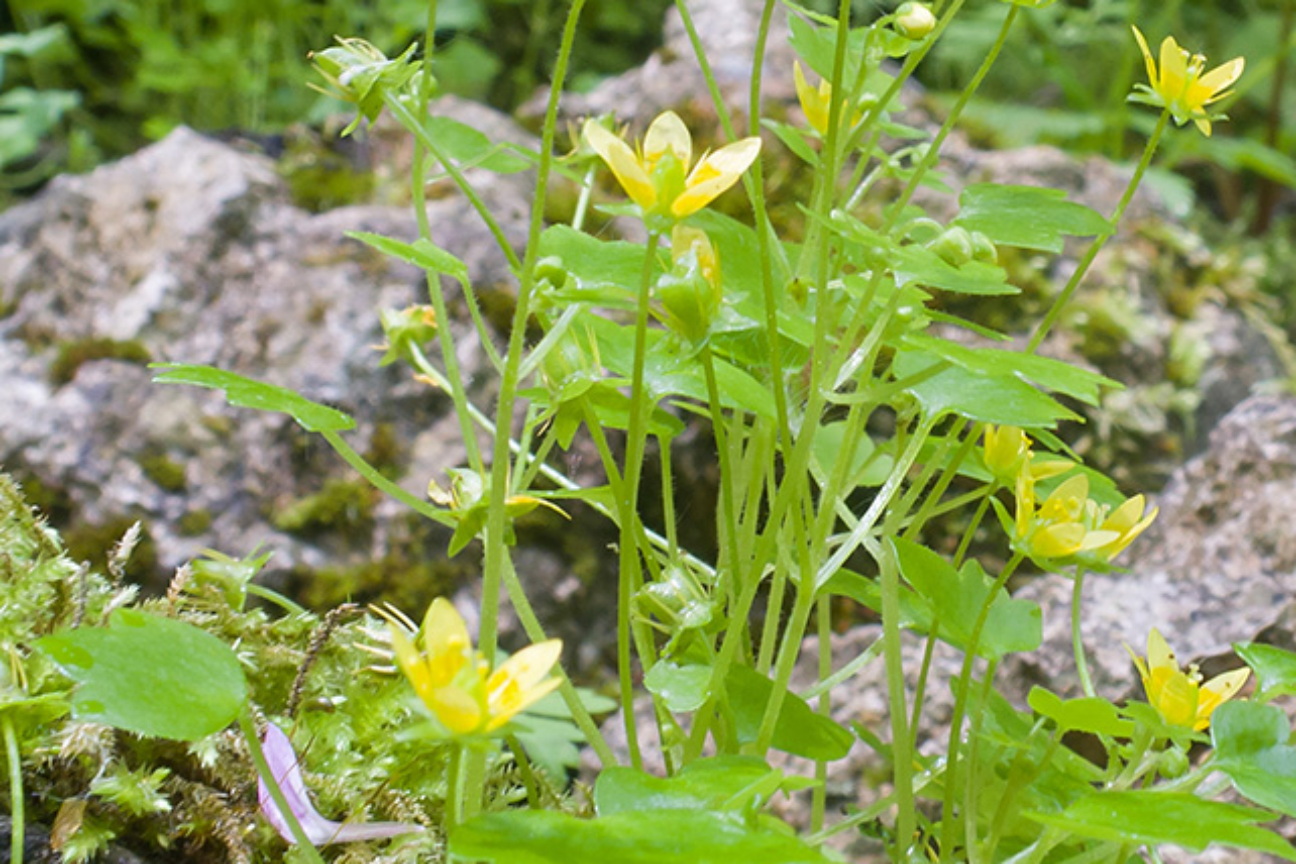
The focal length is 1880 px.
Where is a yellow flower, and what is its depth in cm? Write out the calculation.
Position in the image: (671, 166)
Edge pixels: (588, 148), (745, 172)
Apparent size = sqrt((745 - 588)^2 + (172 - 148)^2) = 159 px
Actual size ≈ 1.5 cm
Distance = focal length * actual size / apparent size = 1880 * 1.5 / 159 = 17.7 cm
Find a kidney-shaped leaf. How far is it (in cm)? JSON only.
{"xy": [644, 858], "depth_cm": 15.6}
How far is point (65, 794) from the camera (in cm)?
22.4
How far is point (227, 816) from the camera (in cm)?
23.5
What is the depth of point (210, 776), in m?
0.239
